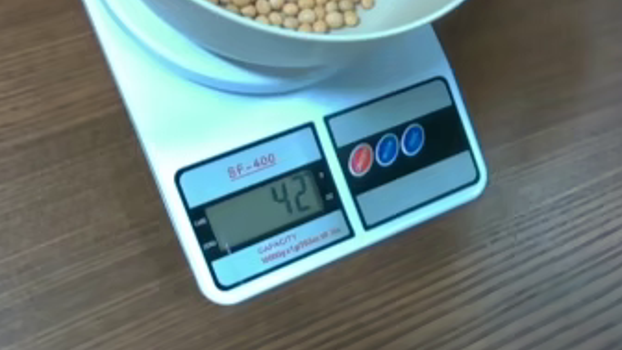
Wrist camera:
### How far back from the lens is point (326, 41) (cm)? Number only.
20

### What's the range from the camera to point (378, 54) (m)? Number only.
0.29

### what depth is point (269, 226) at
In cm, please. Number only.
26

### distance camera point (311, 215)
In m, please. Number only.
0.27

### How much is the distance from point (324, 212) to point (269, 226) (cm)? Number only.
3

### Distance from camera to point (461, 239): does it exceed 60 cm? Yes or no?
no

